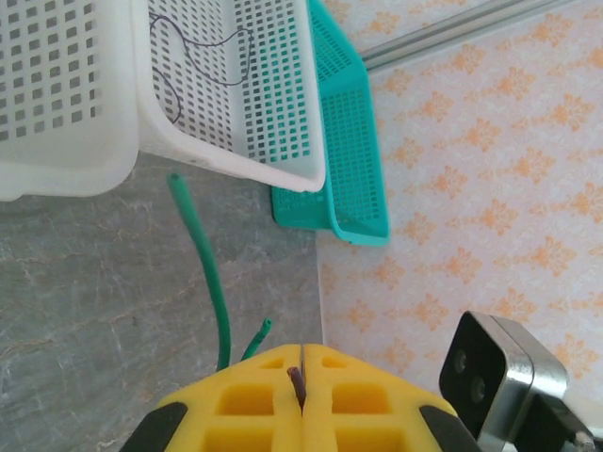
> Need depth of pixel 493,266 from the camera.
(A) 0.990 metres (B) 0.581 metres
B
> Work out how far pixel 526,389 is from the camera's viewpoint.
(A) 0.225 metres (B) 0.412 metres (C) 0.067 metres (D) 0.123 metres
D
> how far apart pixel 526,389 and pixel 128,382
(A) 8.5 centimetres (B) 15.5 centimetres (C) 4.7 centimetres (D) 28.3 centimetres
D
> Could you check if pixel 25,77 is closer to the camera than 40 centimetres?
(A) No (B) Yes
B
